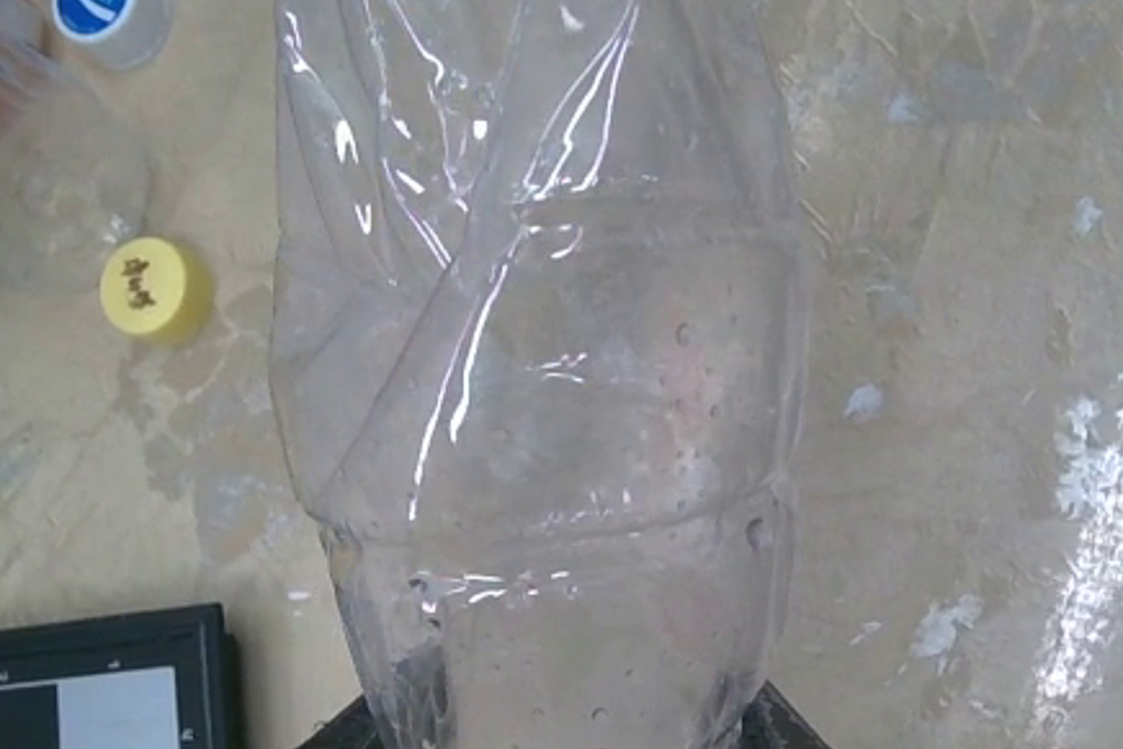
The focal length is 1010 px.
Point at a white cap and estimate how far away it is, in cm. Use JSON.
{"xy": [112, 3], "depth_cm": 29.2}
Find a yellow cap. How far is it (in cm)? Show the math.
Location: (155, 281)
Endpoints: (103, 273), (211, 309)
Size in pixels = sqrt((211 - 103)**2 + (309 - 273)**2) = 114 px
True size ~ 3.3 cm
Distance = focal length * true size / size in pixels = 1010 * 3.3 / 114 = 29.2 cm
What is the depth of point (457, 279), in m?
0.082
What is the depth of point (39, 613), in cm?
29.6
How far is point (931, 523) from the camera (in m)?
0.248
